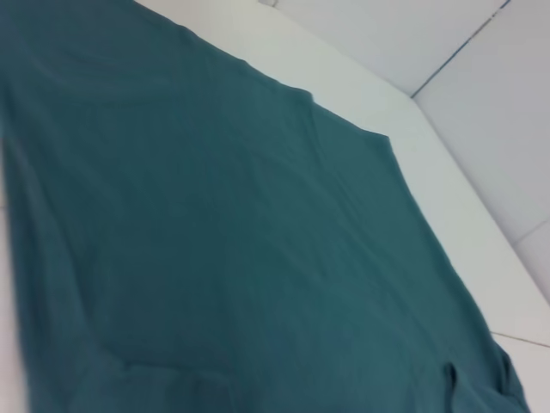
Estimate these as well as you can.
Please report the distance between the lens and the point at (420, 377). 17.4 inches.
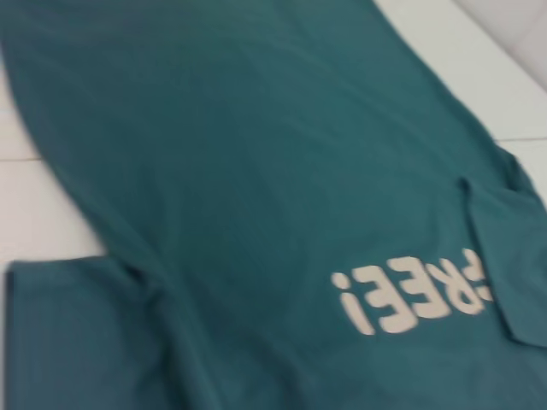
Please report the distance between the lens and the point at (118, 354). 11.0 inches.
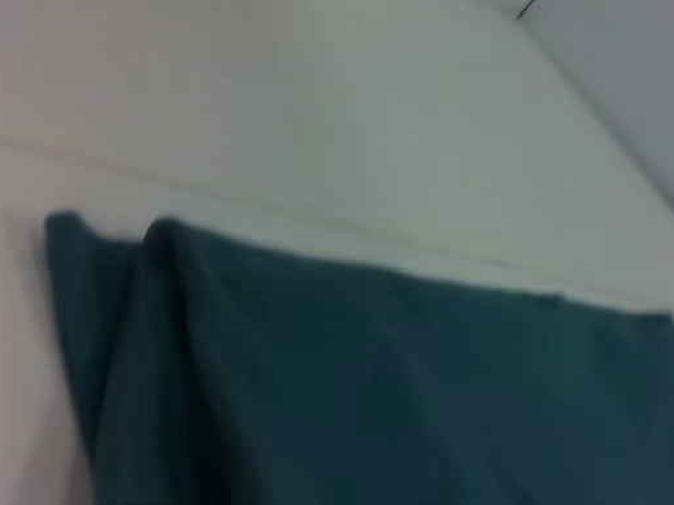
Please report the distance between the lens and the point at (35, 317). 11.3 inches.
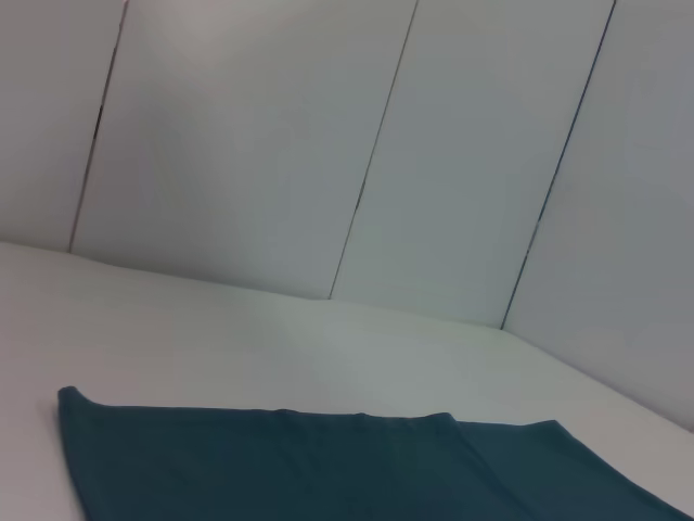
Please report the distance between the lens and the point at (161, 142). 34.2 inches.
